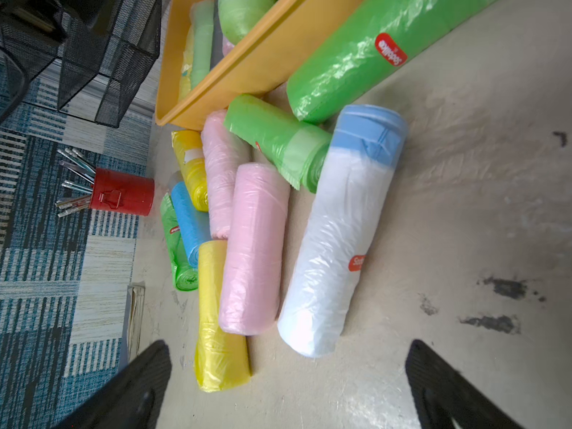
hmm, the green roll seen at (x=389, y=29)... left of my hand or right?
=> right
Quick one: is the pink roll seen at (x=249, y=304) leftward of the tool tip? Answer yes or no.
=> Yes.
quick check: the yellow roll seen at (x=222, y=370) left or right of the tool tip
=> left
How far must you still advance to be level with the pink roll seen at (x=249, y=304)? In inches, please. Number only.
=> 3.5
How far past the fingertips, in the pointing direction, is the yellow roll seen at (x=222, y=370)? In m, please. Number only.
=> 0.080
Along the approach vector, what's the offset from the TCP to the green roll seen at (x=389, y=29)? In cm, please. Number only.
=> 11.5
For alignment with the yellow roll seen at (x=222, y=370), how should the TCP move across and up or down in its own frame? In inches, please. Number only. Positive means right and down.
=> -2.4, 5.3
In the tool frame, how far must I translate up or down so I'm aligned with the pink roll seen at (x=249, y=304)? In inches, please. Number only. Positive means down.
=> 2.6
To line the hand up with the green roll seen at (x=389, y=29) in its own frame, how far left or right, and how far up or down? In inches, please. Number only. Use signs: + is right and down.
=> 2.3, -4.6
